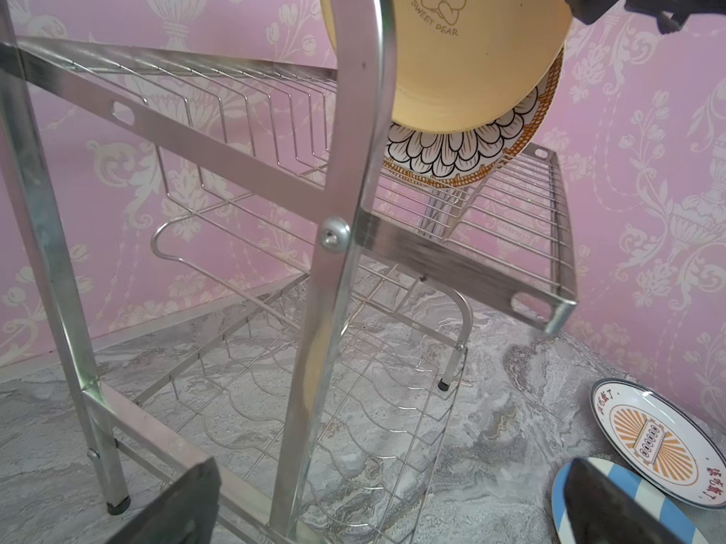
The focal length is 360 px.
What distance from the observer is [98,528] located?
12.33 inches

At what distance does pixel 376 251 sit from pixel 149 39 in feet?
1.303

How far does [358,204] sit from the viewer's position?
4.03 inches

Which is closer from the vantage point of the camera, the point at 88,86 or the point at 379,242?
the point at 379,242

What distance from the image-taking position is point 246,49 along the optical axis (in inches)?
17.24

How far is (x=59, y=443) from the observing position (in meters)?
0.361

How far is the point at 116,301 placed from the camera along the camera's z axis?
483 millimetres

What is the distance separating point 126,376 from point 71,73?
14.60 inches

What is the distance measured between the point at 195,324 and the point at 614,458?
2.018 ft

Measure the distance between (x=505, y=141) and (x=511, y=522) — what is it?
0.376m

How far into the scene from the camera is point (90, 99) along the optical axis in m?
0.150

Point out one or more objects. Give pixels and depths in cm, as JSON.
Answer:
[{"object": "dish rack", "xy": [335, 234], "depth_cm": 10.5}]

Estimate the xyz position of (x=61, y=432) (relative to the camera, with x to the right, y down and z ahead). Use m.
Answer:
(-0.290, 0.146, 0.370)

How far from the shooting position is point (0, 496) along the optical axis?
1.048ft

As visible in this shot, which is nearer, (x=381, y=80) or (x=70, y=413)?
(x=381, y=80)

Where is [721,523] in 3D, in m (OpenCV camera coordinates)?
(0.468, 0.307, 0.421)

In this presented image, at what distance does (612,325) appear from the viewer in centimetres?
70.0

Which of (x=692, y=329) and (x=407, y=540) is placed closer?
(x=407, y=540)
